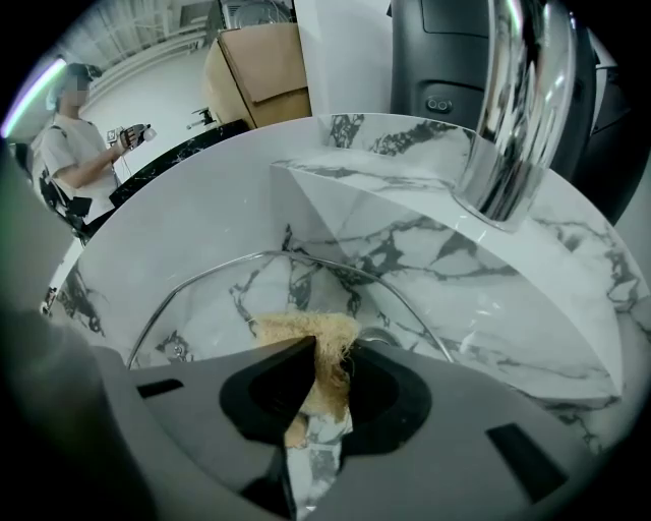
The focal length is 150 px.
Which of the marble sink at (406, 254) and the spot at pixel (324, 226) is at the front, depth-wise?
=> Comparing the marble sink at (406, 254) and the spot at pixel (324, 226), the smaller distance from the camera belongs to the marble sink at (406, 254).
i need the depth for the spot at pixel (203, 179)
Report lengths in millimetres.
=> The spot at pixel (203, 179) appears at a camera distance of 114 millimetres.
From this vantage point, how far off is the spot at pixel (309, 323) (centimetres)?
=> The spot at pixel (309, 323) lies at roughly 11.0 centimetres from the camera.
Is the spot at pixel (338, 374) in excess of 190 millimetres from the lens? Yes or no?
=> No.
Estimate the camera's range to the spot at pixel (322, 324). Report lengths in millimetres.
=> The depth of the spot at pixel (322, 324) is 107 millimetres.
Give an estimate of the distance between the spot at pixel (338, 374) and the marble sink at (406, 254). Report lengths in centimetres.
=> The direct distance between the spot at pixel (338, 374) and the marble sink at (406, 254) works out to 9.3 centimetres.
